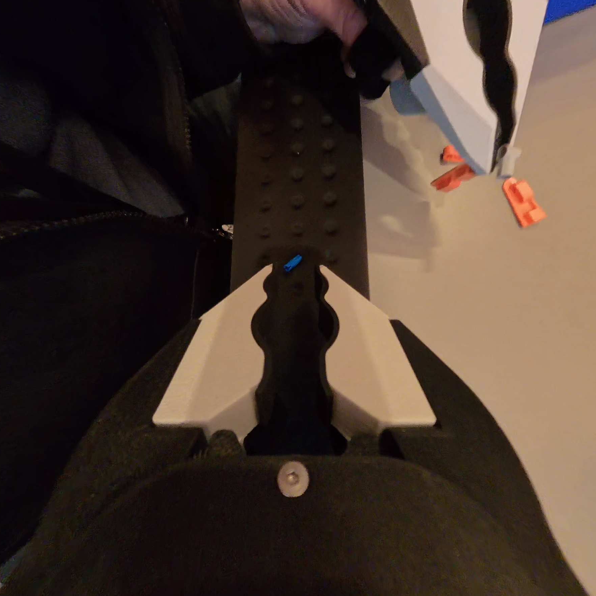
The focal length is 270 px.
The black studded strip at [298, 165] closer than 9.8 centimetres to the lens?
No
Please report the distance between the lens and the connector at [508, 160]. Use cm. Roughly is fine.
~13 centimetres
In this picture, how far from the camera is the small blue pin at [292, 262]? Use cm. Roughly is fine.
~18 centimetres
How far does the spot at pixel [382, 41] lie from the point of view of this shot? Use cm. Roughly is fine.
~13 centimetres
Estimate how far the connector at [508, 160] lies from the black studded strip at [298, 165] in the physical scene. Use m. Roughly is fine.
~0.13 metres
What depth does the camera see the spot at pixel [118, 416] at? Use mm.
~64 millimetres
